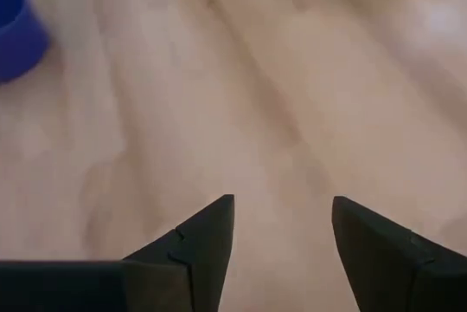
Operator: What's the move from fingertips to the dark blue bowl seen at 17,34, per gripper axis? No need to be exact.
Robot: 0.26 m left, 0.07 m up, 0.21 m forward.
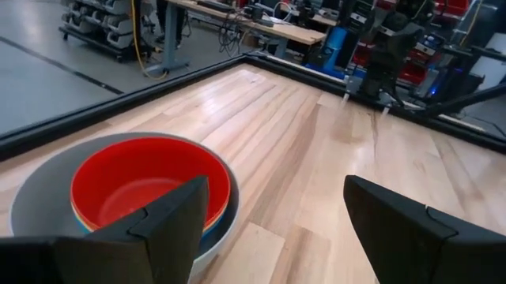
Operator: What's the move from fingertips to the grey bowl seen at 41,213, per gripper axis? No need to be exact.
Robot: 0.16 m left, 0.05 m down, 0.05 m forward.
